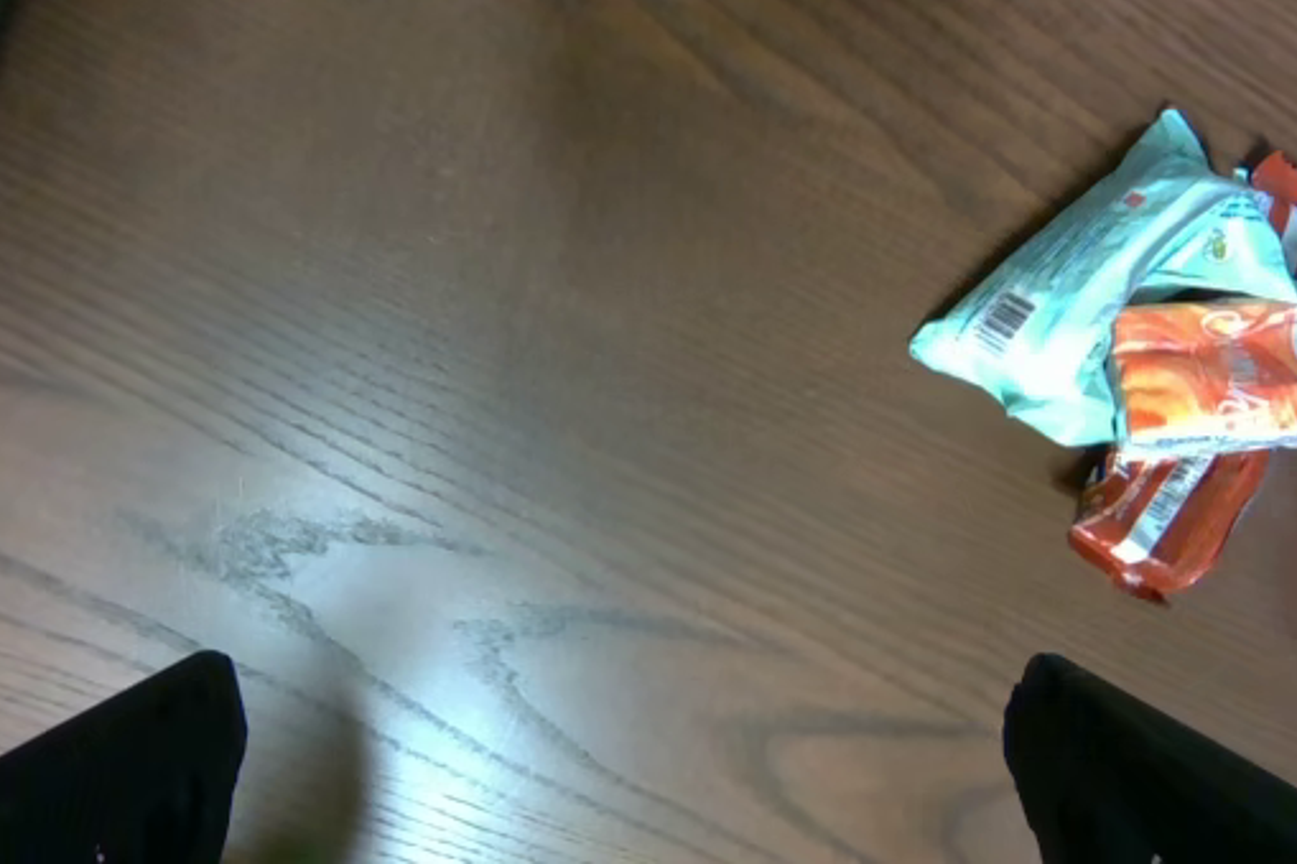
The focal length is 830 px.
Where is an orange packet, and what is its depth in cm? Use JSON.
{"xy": [1247, 375], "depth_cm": 26.3}
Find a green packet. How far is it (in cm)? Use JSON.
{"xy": [1163, 235], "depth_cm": 26.4}
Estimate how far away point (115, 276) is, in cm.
27.1
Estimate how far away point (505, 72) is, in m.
0.27
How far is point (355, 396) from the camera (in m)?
0.29
